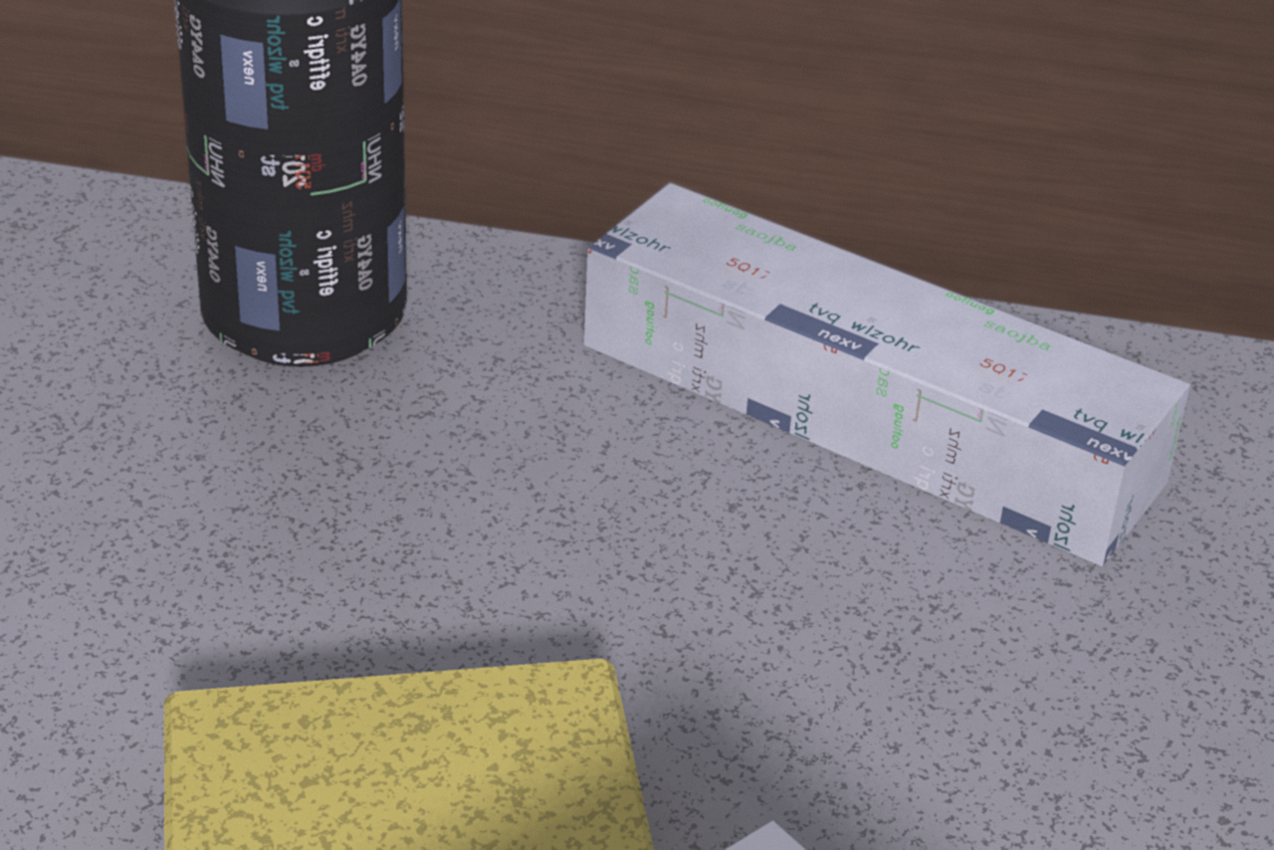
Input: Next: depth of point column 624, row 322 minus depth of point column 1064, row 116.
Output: -158 centimeters
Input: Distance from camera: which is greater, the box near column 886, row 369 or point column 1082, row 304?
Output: point column 1082, row 304
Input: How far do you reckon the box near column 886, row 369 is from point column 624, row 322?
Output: 9 centimeters
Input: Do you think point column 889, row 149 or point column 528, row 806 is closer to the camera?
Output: point column 528, row 806
